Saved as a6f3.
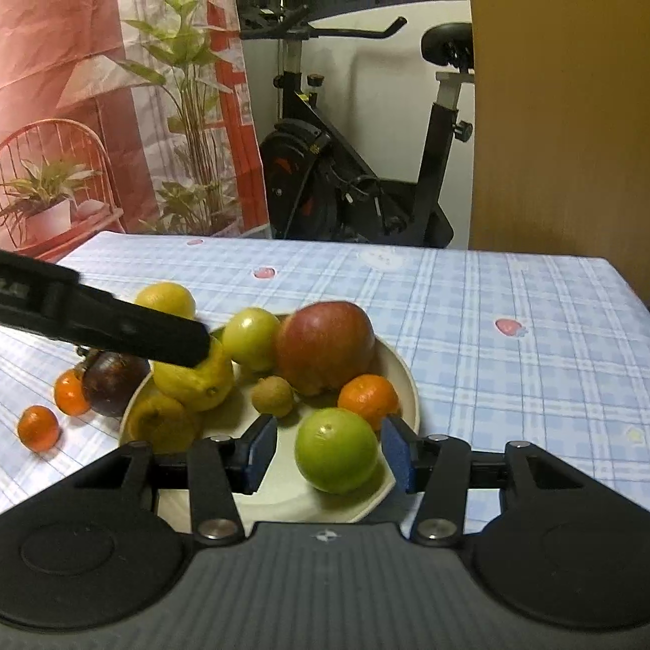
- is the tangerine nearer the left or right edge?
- left
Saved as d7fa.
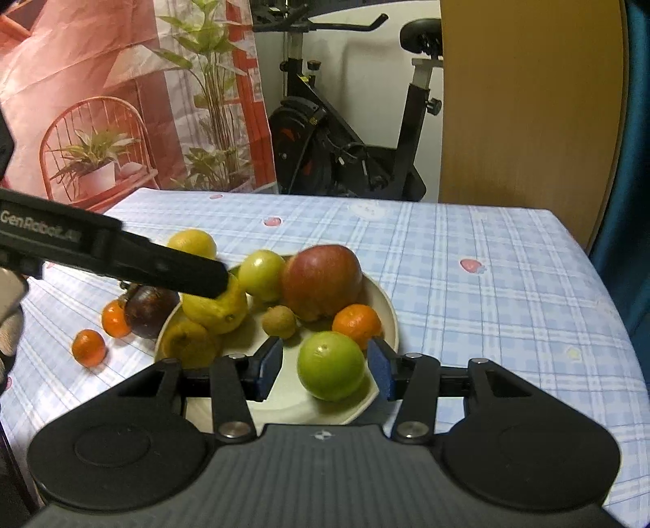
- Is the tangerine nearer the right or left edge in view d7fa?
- left
